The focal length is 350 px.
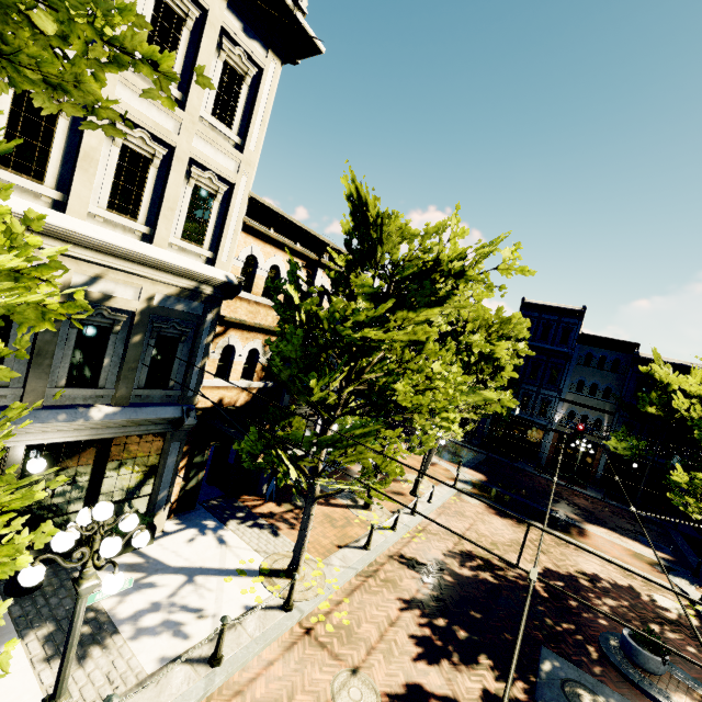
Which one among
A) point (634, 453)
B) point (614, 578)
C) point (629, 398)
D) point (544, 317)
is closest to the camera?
point (614, 578)

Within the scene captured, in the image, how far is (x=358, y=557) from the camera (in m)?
11.1

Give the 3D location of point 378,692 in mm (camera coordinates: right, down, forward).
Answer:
(568, 6943, 7133)

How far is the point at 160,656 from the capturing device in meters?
6.57

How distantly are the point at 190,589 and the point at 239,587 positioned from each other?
114cm

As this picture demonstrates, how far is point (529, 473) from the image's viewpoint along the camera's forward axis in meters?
27.7

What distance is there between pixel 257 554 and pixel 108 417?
557cm

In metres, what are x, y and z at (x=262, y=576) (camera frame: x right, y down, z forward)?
(-2.31, 5.89, 9.17)

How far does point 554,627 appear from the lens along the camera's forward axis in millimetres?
10508

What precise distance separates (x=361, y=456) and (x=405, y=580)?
16.1ft

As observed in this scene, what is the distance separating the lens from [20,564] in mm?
3396

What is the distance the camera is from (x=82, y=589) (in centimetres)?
461

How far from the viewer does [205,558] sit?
9.31 metres

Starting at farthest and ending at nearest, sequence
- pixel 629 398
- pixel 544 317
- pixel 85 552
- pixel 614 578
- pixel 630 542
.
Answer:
pixel 544 317 > pixel 629 398 > pixel 630 542 > pixel 614 578 > pixel 85 552

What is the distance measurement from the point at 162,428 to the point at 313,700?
21.9ft

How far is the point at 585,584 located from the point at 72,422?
17631 millimetres

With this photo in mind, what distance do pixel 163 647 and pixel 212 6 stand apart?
13279 mm

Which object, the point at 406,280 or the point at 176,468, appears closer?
the point at 406,280

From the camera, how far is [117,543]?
4.49m

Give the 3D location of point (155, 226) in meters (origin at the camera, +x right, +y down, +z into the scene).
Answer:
(-4.40, -2.80, 7.89)

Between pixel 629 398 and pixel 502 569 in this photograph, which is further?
pixel 629 398

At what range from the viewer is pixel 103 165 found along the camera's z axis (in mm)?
6961

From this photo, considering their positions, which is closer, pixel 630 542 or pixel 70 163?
pixel 70 163
